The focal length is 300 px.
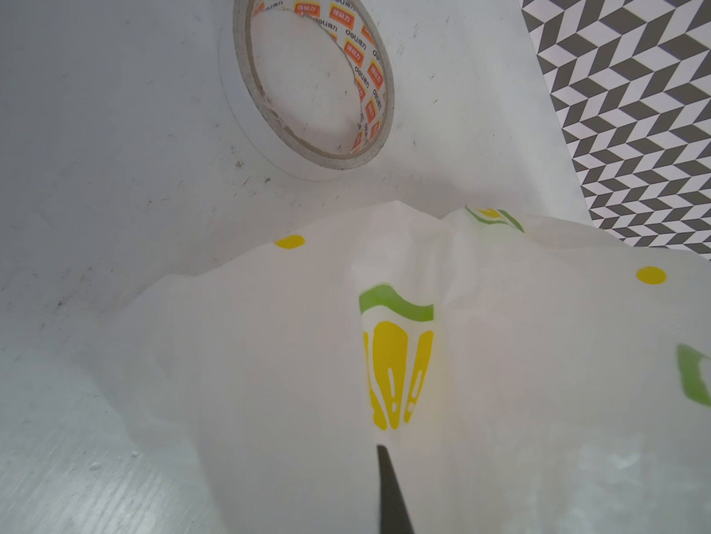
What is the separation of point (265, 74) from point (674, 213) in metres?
0.568

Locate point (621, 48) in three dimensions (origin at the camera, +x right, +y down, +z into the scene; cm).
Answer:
(28.3, -21.8, 33.1)

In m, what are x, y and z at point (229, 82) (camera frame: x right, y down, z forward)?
(-0.058, -0.079, 0.145)

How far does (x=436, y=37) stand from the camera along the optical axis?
0.254 metres

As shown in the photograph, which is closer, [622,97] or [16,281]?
[16,281]

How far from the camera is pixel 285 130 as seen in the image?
146 millimetres

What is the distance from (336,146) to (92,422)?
176mm

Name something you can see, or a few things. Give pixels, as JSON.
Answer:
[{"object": "film", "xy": [480, 370]}]

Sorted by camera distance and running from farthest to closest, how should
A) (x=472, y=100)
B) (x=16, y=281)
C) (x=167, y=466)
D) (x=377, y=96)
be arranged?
(x=472, y=100) > (x=377, y=96) > (x=167, y=466) > (x=16, y=281)

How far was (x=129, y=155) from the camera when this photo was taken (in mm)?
131

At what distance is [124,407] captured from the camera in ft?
0.401

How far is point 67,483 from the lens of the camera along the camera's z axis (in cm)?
11.4

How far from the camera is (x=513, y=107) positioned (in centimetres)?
33.2

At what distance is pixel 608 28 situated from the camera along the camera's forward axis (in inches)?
12.78

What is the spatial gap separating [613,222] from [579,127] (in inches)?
7.03

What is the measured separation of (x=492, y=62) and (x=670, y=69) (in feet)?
0.643

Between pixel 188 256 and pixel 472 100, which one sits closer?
pixel 188 256

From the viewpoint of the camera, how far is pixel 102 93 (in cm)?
12.6
